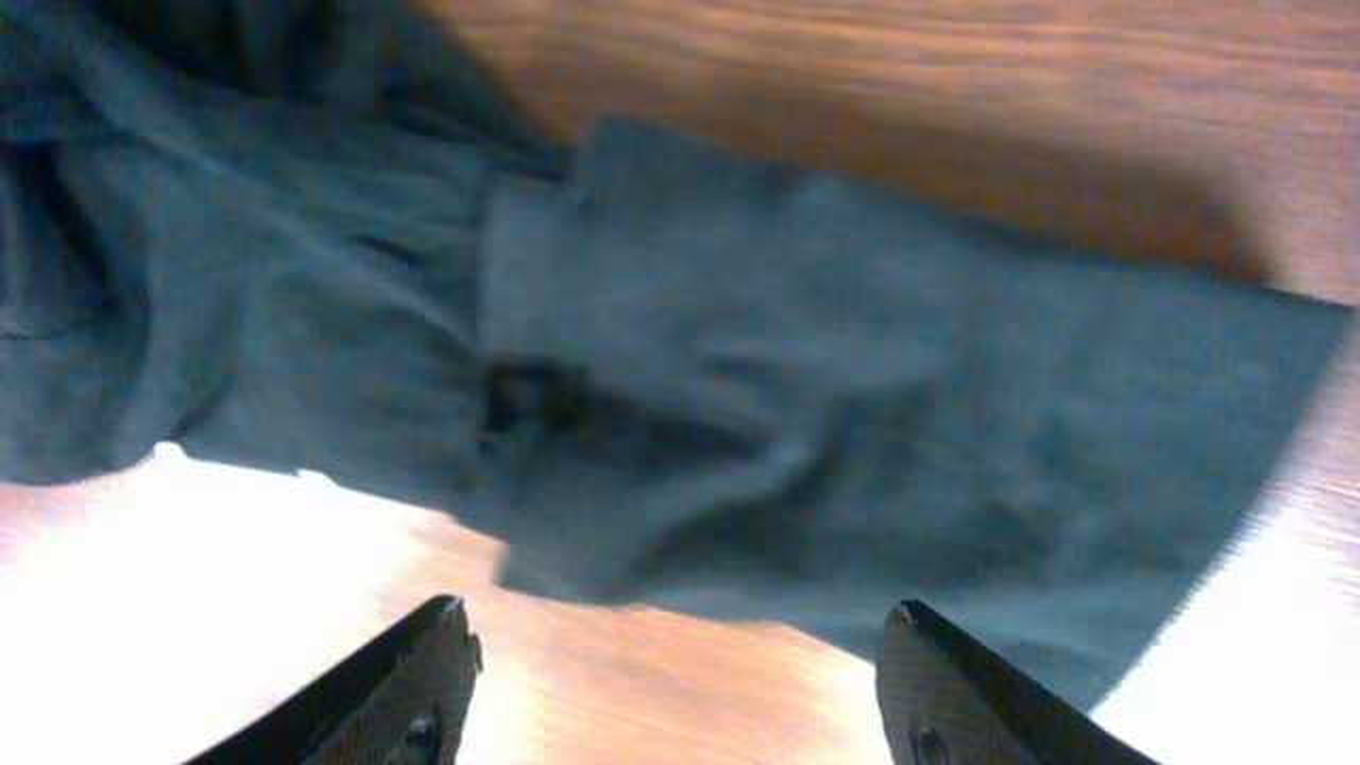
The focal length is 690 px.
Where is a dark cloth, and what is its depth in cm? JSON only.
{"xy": [914, 404], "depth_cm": 18.8}
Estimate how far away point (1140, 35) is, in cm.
16.9
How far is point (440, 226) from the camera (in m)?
0.205
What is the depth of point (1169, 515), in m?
0.179
